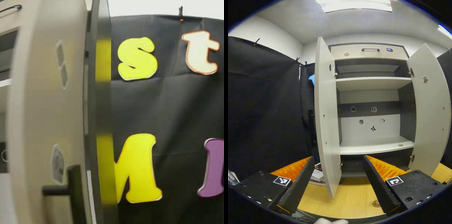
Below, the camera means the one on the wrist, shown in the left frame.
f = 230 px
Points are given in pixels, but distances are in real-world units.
> Next, the distance between pixel (191, 79) and pixel (93, 27). Answer in a sentence.
The straight-line distance between pixel (191, 79) and pixel (93, 27) is 583 millimetres.
> Give the depth of pixel (101, 188) relative to the camera. Answer in a sentence.
Along the camera's viewing axis, pixel (101, 188) is 381 millimetres out.
> in the picture how much farther away pixel (3, 146) is than pixel (93, 27)
Answer in a sentence.
With pixel (93, 27) set to zero depth, pixel (3, 146) sits at 313 millimetres.
> Tell me how far into the scene pixel (142, 20) sits, measured from the camera. Answer in a sentence.
The camera depth at pixel (142, 20) is 983 millimetres.
> Find out if pixel (203, 85) is farther than 2000 millimetres from the camera
(yes/no)
no
> Please determine how far apart pixel (3, 146) and pixel (101, 188) are. Answer in a sentence.
A string stretched from pixel (3, 146) to pixel (101, 188) would measure 547 millimetres.
> Range to pixel (191, 79)? Answer in a sentence.
Measured from the camera, pixel (191, 79) is 896 millimetres away.
> Now find how far pixel (142, 20) is from pixel (126, 178). Answer in a sentence.
The segment joining pixel (126, 178) and pixel (142, 20) has a length of 826 millimetres.
